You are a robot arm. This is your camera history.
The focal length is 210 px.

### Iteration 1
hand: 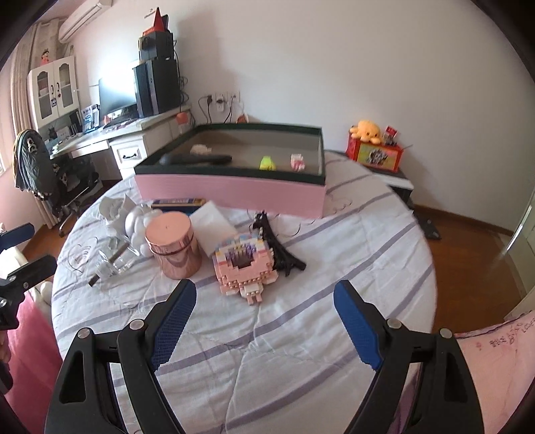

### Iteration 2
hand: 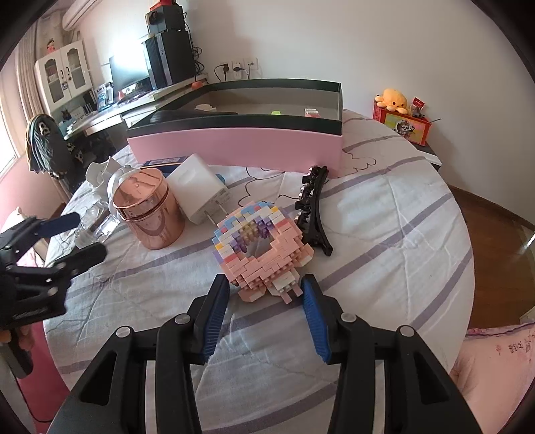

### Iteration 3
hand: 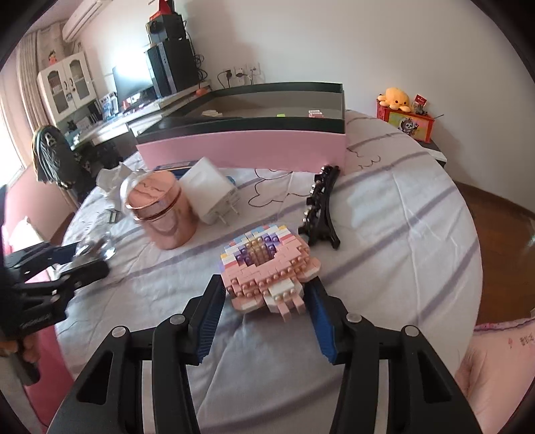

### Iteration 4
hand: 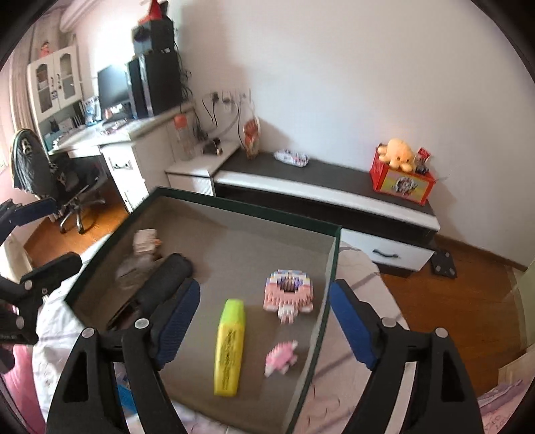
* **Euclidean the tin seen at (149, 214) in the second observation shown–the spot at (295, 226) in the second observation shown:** 10.0 cm.
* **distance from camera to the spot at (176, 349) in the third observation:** 5.8 cm.
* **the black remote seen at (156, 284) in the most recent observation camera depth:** 22.4 cm.
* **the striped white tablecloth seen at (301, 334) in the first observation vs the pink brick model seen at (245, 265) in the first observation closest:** The striped white tablecloth.
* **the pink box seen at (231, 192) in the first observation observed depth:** 25.5 cm.
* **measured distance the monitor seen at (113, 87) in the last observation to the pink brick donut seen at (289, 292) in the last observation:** 170.0 cm.
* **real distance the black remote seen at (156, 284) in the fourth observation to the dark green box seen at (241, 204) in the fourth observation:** 14.9 cm.
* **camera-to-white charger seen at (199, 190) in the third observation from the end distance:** 15.6 cm.
